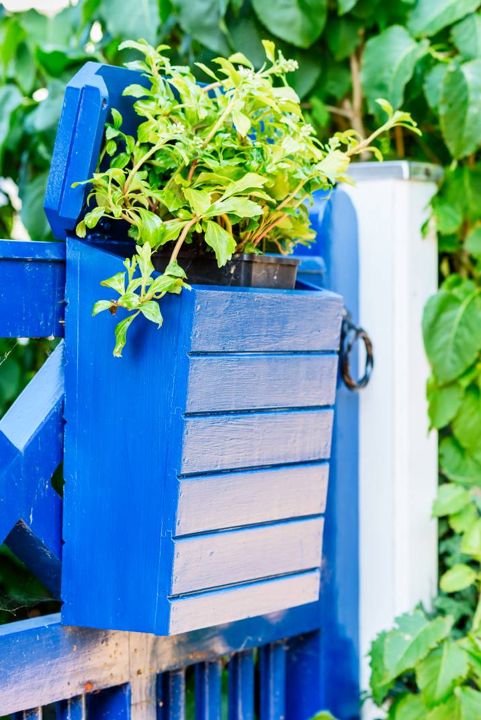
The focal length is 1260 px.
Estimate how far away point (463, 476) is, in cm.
221.9
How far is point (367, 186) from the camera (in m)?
2.137
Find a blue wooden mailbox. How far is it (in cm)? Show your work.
Location: (183, 426)
Endpoints: (110, 68), (227, 620)
Apparent size = √((227 - 110)² + (620 - 68)²) = 564 px
True size ≈ 71.1 cm
Depth = focal length × true size / apparent size = 1260 × 71.1 / 564 = 158.8 cm
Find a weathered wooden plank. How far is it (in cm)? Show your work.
Location: (250, 497)
Endpoints: (177, 510), (327, 483)
Apparent size = √((327 - 177)² + (510 - 483)²) = 152 px
True size ≈ 19.7 cm
Depth = focal length × true size / apparent size = 1260 × 19.7 / 152 = 163.3 cm
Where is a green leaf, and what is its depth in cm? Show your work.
Location: (389, 65)
Endpoints: (373, 111), (402, 27)
Apparent size = √((402 - 373)² + (111 - 27)²) = 89 px
True size ≈ 15.5 cm
Depth = focal length × true size / apparent size = 1260 × 15.5 / 89 = 219.4 cm
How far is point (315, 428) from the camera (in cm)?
173.4
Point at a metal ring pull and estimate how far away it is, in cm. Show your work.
Location: (346, 349)
Endpoints: (348, 310), (359, 389)
Apparent size = √((359 - 348)² + (389 - 310)²) = 80 px
True size ≈ 13.0 cm
Depth = focal length × true size / apparent size = 1260 × 13.0 / 80 = 204.8 cm
